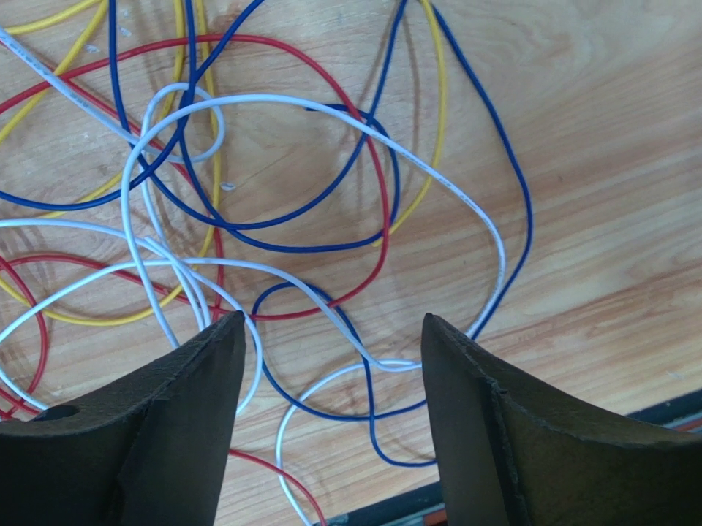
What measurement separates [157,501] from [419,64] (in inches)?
5.50

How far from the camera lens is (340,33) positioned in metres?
0.15

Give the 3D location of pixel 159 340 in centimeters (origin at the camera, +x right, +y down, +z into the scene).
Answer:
(-7.0, 2.9, 17.1)

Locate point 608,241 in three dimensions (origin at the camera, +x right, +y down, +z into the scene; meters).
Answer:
(0.102, -0.009, 0.191)

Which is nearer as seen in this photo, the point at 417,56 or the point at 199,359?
the point at 199,359

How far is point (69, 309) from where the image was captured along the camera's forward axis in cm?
16.1

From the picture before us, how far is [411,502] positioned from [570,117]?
19.5 centimetres

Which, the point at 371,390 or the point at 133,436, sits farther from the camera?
the point at 371,390

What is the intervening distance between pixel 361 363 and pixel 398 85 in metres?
0.10

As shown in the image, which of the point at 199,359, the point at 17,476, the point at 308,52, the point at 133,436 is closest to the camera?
the point at 17,476

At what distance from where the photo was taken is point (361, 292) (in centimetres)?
17.9

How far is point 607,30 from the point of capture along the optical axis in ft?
0.53

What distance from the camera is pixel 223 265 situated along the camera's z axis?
16.5 cm

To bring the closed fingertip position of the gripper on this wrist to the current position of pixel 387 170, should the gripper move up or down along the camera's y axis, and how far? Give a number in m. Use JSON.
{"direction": "up", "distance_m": 0.052}

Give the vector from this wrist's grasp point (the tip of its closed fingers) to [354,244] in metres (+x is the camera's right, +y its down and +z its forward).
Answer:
(0.007, -0.027, 0.021)

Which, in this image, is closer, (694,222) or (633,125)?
(633,125)

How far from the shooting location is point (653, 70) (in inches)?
6.64

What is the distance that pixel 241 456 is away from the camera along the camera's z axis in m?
0.20

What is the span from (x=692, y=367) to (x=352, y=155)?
0.19 m

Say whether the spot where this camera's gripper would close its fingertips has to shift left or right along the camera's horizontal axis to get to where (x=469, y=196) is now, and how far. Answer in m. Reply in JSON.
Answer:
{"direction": "right", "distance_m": 0.048}

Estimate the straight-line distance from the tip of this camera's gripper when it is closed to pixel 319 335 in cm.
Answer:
3.5

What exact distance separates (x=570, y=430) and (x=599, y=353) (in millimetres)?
166

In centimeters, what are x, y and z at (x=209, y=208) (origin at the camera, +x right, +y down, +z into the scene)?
(-4.7, -1.8, 15.4)

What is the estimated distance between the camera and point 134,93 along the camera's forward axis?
0.14 m

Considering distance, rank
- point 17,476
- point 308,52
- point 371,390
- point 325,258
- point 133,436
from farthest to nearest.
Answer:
point 371,390
point 325,258
point 308,52
point 133,436
point 17,476

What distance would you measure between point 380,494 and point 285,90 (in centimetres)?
17.9

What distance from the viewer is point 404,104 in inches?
6.18
